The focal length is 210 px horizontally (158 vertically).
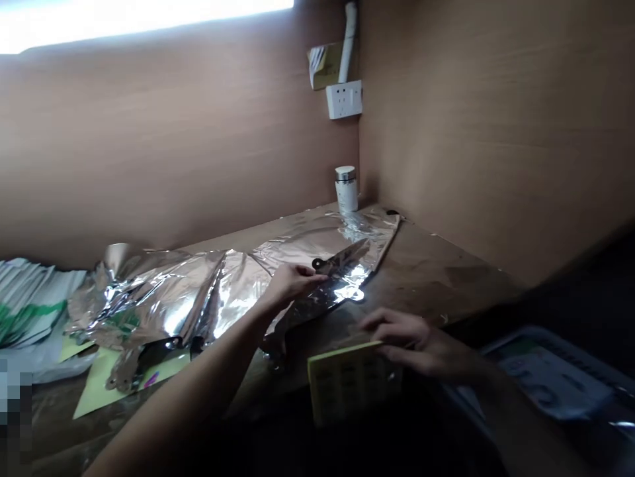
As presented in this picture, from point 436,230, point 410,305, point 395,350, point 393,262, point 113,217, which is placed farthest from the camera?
point 113,217

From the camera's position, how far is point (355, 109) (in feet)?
1.794

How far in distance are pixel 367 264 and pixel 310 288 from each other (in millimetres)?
178

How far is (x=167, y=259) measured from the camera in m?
0.612

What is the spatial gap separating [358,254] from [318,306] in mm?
197

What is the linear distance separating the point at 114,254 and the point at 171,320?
0.329 m

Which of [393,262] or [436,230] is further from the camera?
[436,230]

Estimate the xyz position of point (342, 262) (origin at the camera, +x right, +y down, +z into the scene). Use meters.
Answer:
(0.056, 0.073, 0.473)

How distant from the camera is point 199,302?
0.443 metres

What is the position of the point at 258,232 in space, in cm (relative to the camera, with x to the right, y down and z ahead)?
(-19.7, -2.5, 68.5)

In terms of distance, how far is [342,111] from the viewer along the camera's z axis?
540mm

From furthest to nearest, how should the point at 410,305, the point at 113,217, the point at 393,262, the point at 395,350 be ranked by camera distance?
the point at 113,217, the point at 393,262, the point at 410,305, the point at 395,350

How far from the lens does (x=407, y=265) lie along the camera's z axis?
1.585 ft

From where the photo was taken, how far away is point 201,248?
68.6 centimetres

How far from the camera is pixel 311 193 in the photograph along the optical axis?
726 mm

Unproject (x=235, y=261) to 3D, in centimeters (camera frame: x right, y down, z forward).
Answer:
(-22.1, 8.3, 55.2)

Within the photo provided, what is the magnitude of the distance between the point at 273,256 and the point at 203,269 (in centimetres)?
17.5

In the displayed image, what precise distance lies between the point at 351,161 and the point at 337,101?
0.711 ft

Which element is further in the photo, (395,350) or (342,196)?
(342,196)

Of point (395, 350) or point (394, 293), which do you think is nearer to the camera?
point (395, 350)

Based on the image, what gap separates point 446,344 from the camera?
254 millimetres

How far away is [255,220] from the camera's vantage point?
28.86 inches

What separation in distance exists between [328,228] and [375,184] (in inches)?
9.92
